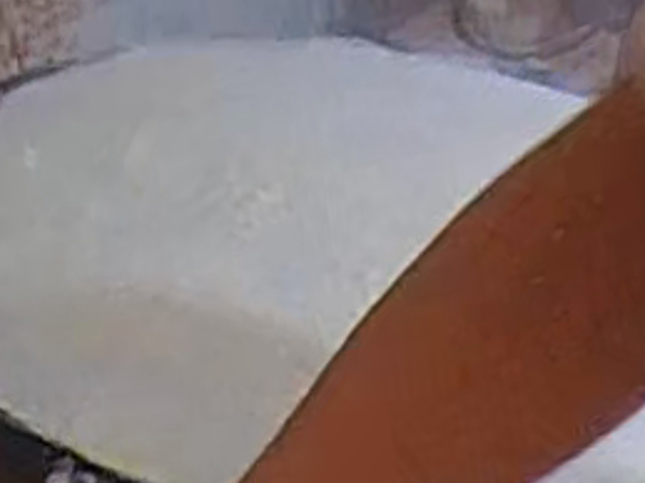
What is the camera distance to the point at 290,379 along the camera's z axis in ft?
2.181

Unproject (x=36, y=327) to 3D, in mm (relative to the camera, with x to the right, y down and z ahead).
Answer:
(-136, 41, 677)

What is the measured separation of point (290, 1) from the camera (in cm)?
149.3

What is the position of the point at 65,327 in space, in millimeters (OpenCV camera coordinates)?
(-123, 41, 684)

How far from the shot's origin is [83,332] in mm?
680

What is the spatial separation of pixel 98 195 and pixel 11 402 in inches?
7.51

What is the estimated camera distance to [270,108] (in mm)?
907

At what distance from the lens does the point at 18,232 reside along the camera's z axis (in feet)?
2.485

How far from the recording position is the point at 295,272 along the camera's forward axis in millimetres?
746

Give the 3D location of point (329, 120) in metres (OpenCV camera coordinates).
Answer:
(0.004, -0.075, 0.897)

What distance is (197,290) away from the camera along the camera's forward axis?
2.391 feet

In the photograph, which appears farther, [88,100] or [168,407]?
[88,100]

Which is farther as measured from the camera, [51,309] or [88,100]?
[88,100]

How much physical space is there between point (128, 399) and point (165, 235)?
0.457 feet

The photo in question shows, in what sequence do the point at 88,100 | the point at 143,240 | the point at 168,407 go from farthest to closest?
the point at 88,100 > the point at 143,240 > the point at 168,407

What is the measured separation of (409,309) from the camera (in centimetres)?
45.0

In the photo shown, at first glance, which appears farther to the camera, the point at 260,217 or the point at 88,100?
the point at 88,100

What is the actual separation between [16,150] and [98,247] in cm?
11.2

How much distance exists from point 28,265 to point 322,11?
2.905 ft

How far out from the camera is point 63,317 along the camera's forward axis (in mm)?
694

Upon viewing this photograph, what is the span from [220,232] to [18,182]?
12.1 cm

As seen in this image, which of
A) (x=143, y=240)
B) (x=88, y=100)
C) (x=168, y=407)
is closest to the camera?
(x=168, y=407)

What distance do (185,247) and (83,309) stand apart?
7.9 cm
